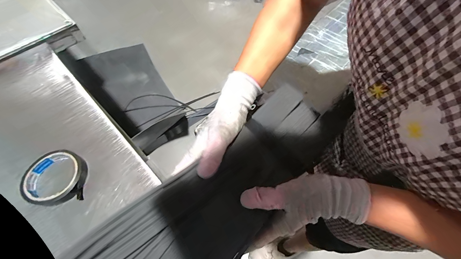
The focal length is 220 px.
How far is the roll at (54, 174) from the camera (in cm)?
36.5
